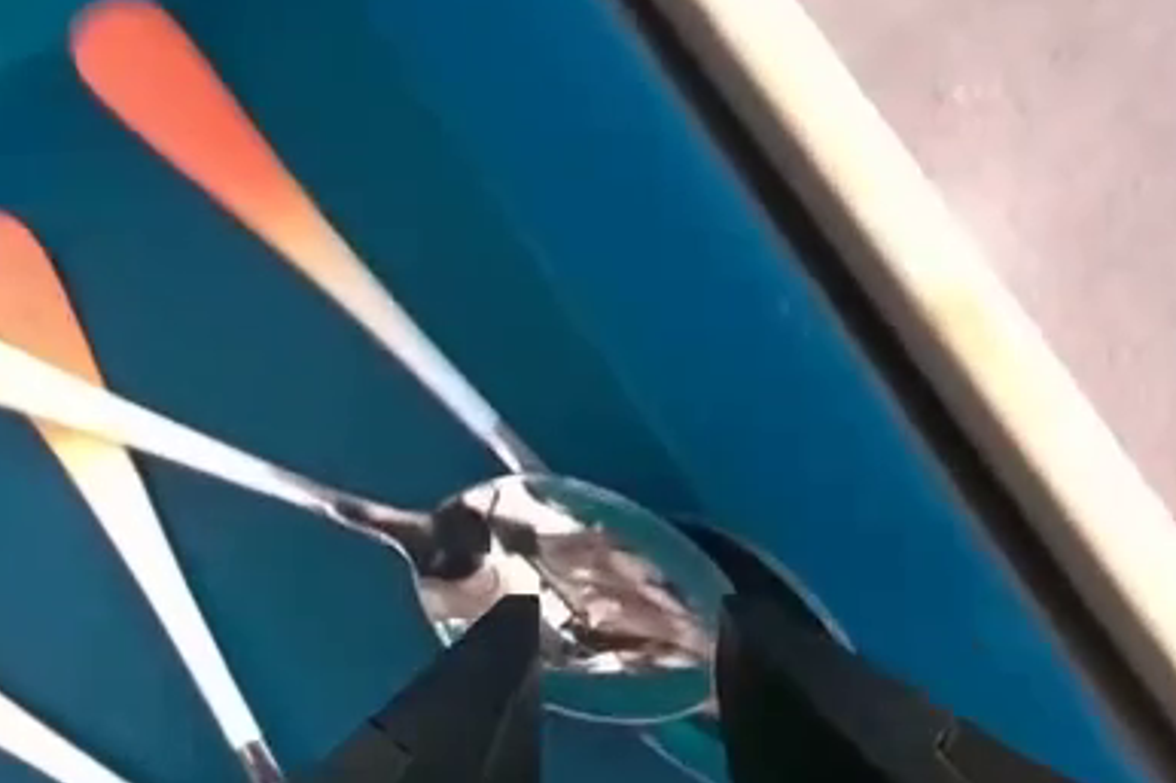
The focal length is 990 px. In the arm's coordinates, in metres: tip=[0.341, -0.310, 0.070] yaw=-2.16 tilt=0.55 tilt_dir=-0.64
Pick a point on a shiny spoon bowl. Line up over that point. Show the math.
Shiny spoon bowl: at (580, 595)
Going straight down, the gripper lands at: (621, 647)
Gap right in the picture ≈ -0.005 m
Gap up in the picture ≈ 0.007 m
Picture right, in the arm's axes = (cos(yaw), sin(yaw)) = (cos(-2.16), sin(-2.16)) = (-0.556, -0.831)
Picture up, in the arm's axes = (-sin(yaw), cos(yaw)) = (0.831, -0.556)
Move = gap right × picture right + gap up × picture up = -0.005 × (-0.556, -0.831) + 0.007 × (0.831, -0.556) = (0.009, 0.000) m
New position = tip + move = (0.341, -0.310) + (0.009, 0.000) = (0.350, -0.310) m
Length of the move = √(0.009² + 0.000²) = 0.009 m
Already lined up (within 0.02 m)? 0.009 < 0.02, so yes
